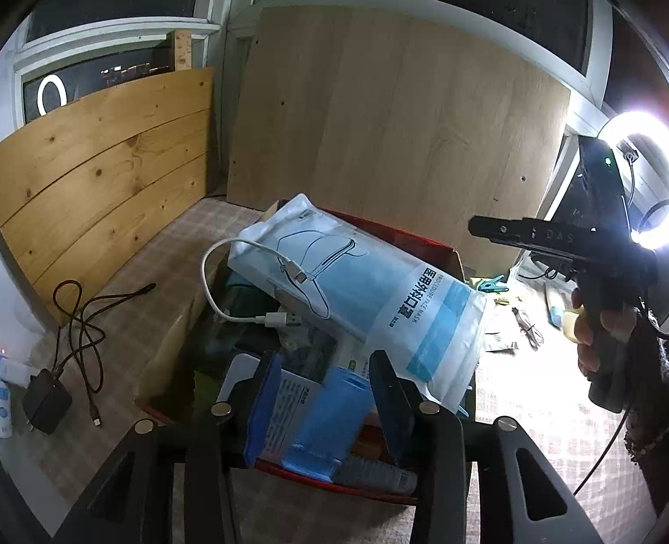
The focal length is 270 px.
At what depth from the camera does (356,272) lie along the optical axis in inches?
8.63

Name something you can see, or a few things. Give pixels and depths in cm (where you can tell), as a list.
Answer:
- red box (434,248): 33.4 cm
- white cable (204,272)
- blue stand (325,423)

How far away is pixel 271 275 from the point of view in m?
0.216

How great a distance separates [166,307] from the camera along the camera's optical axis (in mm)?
286

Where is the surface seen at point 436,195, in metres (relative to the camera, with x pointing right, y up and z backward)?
(0.160, 0.120, -0.386)

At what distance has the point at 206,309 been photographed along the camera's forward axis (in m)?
0.214

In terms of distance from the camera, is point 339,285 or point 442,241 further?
point 442,241

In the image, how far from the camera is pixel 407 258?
0.802 ft

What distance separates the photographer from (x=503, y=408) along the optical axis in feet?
0.855

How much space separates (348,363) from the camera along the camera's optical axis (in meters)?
0.181

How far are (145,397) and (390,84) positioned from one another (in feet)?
1.538

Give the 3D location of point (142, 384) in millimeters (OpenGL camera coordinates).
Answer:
(-137, -79, -143)

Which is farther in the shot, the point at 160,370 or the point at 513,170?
the point at 513,170

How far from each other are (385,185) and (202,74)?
1.285ft

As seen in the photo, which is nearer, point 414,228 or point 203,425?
point 203,425

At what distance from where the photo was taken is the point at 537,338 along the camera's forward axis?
0.349m

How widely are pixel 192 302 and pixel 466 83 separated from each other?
17.76 inches

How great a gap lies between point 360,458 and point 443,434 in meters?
0.140
